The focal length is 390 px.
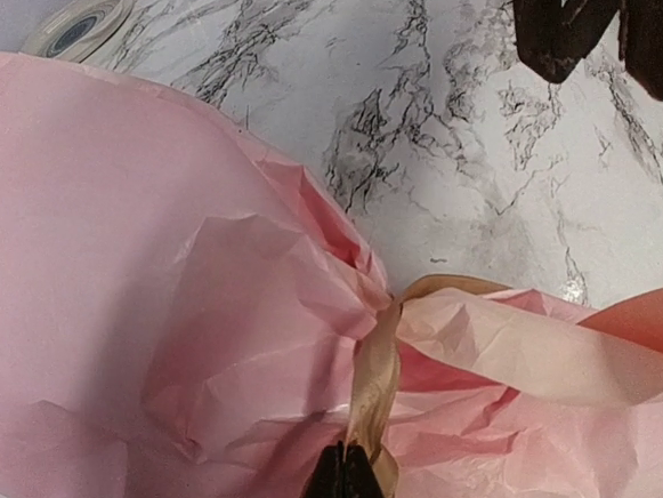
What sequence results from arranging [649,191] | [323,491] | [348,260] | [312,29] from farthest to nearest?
1. [312,29]
2. [649,191]
3. [348,260]
4. [323,491]

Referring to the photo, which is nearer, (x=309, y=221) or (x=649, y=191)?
(x=309, y=221)

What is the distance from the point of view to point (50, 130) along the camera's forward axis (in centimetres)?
11.3

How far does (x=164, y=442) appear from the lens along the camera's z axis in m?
0.107

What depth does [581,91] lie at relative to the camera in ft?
0.683

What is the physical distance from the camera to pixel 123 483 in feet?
0.363

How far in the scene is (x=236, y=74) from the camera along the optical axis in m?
0.260

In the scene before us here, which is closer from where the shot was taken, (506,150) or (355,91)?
(506,150)

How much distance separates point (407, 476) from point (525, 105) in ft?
0.705

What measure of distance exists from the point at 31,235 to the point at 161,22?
338 millimetres

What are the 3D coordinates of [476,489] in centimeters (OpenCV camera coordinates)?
(4.9, 8.1, 10.6)

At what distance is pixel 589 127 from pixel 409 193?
0.427ft

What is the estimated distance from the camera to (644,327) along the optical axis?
8.3 centimetres

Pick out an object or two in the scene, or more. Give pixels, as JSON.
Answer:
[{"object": "thin beige-tan ribbon", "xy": [374, 366]}]

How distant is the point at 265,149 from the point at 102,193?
67mm

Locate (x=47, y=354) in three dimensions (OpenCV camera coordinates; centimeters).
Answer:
(-8.5, 3.1, 9.0)

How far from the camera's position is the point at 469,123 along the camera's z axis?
209 millimetres

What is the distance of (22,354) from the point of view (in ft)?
0.286
